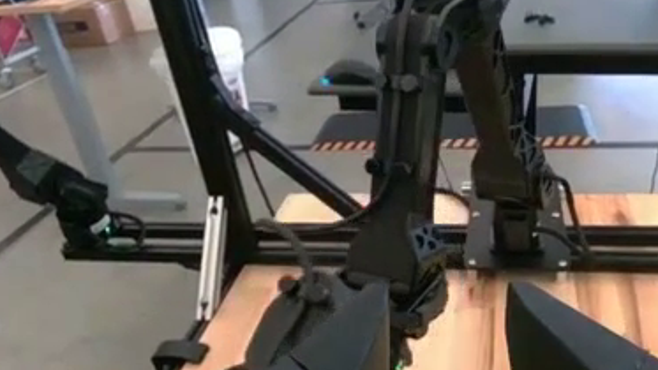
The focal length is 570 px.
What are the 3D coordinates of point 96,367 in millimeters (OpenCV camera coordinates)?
(-719, 574, 1870)

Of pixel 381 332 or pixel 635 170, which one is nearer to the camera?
pixel 381 332

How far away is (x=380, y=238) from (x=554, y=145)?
2.383 metres

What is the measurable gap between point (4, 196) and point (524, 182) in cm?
306.4

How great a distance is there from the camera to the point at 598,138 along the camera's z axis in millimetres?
2566

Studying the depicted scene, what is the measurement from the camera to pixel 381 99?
41.0 centimetres

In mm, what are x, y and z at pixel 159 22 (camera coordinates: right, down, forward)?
(-177, -173, 642)

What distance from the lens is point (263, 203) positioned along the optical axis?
877 millimetres

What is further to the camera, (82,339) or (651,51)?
(82,339)

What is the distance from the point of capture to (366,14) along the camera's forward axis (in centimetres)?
466.3

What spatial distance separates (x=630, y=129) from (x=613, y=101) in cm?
36.0

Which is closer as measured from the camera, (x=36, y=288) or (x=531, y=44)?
(x=531, y=44)

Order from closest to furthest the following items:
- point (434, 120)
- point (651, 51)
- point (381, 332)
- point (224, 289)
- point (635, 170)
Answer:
1. point (381, 332)
2. point (434, 120)
3. point (224, 289)
4. point (651, 51)
5. point (635, 170)

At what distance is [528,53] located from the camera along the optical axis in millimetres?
976

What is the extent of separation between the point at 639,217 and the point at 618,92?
2589 millimetres

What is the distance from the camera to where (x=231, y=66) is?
9.276 ft

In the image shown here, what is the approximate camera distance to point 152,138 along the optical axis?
337.4cm

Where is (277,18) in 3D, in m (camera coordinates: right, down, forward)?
(-0.414, -1.422, 5.037)

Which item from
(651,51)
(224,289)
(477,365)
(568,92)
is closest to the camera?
(477,365)

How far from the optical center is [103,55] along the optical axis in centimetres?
516.6

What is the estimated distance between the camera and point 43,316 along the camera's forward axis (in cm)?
214.8

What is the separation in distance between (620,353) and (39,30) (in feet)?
8.523

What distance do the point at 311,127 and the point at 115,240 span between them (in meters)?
2.270
